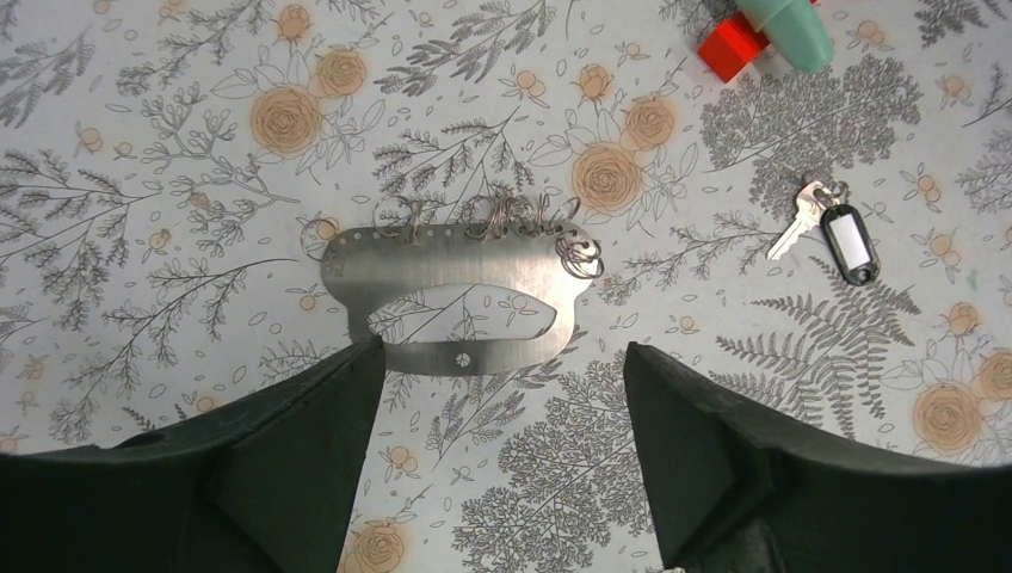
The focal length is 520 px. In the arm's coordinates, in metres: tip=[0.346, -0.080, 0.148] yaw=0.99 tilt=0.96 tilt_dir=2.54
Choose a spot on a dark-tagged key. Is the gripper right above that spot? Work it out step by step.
Dark-tagged key: pixel (835, 233)
Where the gripper would land: (498, 345)
Offset right in the image ≈ 0.192 m
Offset up in the image ≈ 0.063 m
Image right, in the arm's axes = (cos(yaw), sin(yaw)) = (cos(0.99), sin(0.99)) = (0.549, 0.836)
Image up, in the arm's axes = (-sin(yaw), cos(yaw)) = (-0.836, 0.549)
Move = offset right × image right + offset up × image up = 0.192 × (0.549, 0.836) + 0.063 × (-0.836, 0.549) = (0.053, 0.195) m
Target = tip + move = (0.346, -0.080) + (0.053, 0.195) = (0.399, 0.115) m
Distance to move = √(0.053² + 0.195²) = 0.202 m
Lined up (within 0.02 m)? 0.202 ≥ 0.02, so no
